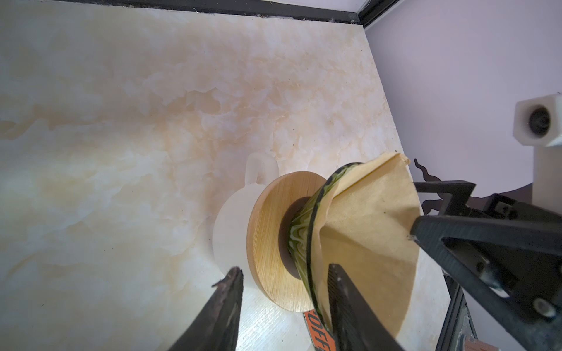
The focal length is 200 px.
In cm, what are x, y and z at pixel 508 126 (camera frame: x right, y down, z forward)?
(45.7, -7.6, 39.8)

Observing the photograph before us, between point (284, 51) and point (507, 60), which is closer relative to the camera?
point (284, 51)

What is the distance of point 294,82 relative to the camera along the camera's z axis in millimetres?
309

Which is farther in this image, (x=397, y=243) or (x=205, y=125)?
(x=205, y=125)

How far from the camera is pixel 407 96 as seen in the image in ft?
1.673

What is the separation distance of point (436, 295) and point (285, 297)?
1.795ft

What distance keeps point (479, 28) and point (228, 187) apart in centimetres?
54.9

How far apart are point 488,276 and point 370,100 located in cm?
38.5

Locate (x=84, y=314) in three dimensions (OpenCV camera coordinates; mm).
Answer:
(-152, 105, 149)

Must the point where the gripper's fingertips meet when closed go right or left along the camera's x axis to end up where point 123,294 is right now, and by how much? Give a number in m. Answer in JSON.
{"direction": "left", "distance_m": 0.133}

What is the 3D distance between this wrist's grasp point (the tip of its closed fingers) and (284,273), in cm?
5.3

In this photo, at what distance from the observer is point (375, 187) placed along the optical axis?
13.4 cm

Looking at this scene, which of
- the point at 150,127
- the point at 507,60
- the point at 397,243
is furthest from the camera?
the point at 507,60

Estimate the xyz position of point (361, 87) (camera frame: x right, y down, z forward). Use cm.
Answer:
(16.6, -16.0, 42.1)

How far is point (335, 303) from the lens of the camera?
0.083m

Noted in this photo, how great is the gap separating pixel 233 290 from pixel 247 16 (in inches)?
12.47

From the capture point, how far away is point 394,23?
48.1 cm

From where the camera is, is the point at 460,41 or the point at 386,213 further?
the point at 460,41

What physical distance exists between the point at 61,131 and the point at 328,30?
41.3 cm

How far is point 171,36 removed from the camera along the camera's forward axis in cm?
21.4

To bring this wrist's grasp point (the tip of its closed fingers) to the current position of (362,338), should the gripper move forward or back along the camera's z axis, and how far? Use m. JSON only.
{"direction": "back", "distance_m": 0.037}

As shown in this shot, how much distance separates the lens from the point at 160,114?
0.197 meters

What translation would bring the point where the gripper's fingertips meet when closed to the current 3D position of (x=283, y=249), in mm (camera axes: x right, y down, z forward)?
(0, 7, 52)

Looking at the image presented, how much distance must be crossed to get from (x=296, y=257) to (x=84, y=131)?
0.198m

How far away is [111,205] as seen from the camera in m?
0.166

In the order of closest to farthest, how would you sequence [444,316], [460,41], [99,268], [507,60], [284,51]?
[99,268] → [284,51] → [507,60] → [460,41] → [444,316]

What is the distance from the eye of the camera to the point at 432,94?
47.2 centimetres
